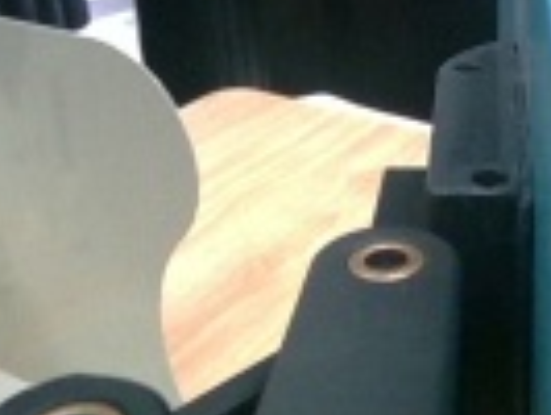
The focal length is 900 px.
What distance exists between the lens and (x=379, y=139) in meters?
0.625

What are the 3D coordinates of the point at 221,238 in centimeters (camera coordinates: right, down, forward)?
(-2.7, 1.6, 53.0)

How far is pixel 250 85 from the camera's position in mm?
1663

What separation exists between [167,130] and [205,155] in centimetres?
31.6

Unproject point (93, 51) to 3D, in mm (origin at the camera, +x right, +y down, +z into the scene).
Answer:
(-60, -53, 320)

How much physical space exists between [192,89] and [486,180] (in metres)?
1.613

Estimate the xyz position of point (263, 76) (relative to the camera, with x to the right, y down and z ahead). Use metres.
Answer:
(-0.019, -0.240, 1.682)

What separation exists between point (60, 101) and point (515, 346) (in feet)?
0.888

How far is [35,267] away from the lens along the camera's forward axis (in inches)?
15.61

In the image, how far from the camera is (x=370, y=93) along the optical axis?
5.401 ft

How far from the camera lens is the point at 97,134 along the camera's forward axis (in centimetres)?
33.7

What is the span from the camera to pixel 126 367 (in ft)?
1.254

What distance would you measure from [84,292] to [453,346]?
12.64 inches

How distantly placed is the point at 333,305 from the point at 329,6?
160.6 centimetres

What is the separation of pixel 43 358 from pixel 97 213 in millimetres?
95

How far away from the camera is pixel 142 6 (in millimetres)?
1648

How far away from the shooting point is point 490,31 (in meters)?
1.417

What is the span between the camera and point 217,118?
0.681 m
